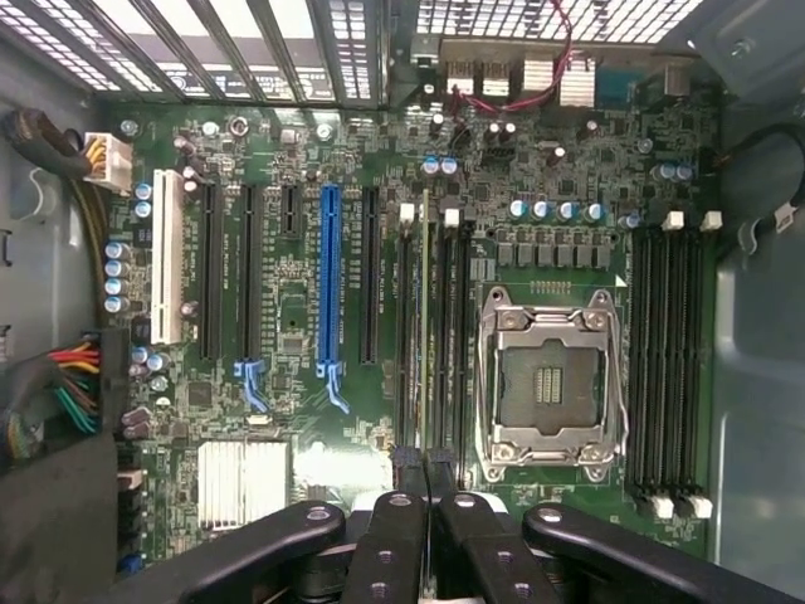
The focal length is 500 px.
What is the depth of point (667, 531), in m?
0.267
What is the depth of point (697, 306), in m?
0.261
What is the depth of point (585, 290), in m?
0.263
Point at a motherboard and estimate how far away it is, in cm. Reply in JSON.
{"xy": [345, 288], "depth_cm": 25.8}
